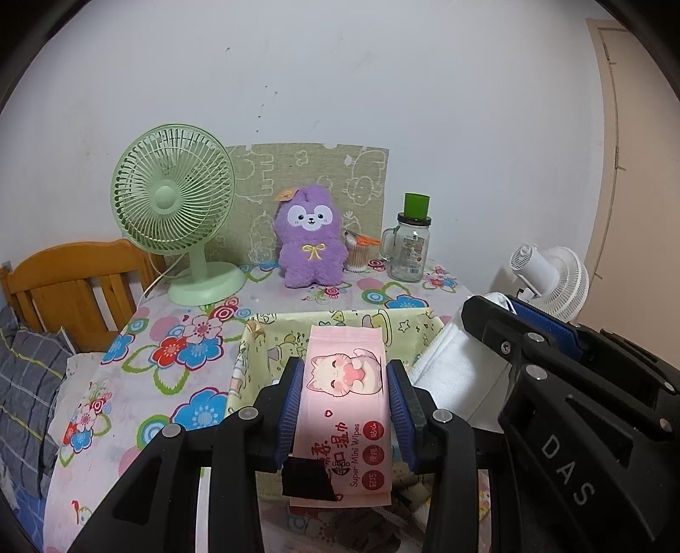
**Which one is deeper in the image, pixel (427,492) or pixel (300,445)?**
pixel (427,492)

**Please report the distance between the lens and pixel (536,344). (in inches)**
2.8

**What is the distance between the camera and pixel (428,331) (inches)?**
10.5

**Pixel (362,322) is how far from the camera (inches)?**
10.4

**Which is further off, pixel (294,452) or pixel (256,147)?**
pixel (256,147)

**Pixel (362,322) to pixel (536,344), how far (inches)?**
7.8

